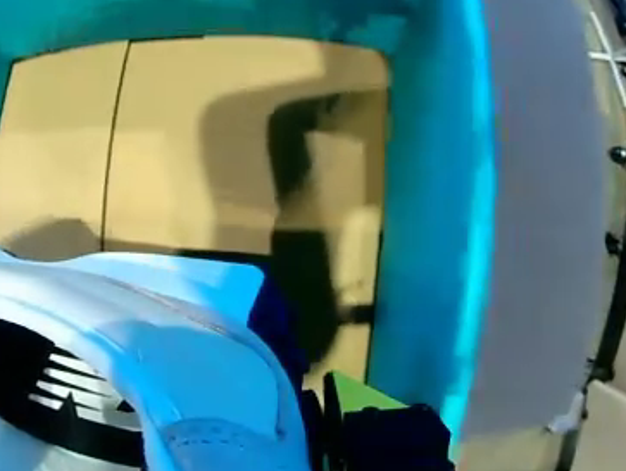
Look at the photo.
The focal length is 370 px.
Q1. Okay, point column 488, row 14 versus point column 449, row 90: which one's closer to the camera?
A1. point column 449, row 90

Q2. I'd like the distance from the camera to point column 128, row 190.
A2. 251 mm

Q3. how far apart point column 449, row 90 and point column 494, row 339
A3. 212 mm

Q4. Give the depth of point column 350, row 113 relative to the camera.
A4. 256 mm

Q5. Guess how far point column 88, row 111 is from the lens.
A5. 248 mm

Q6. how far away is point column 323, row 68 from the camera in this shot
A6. 255 mm

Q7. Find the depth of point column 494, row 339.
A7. 267 mm

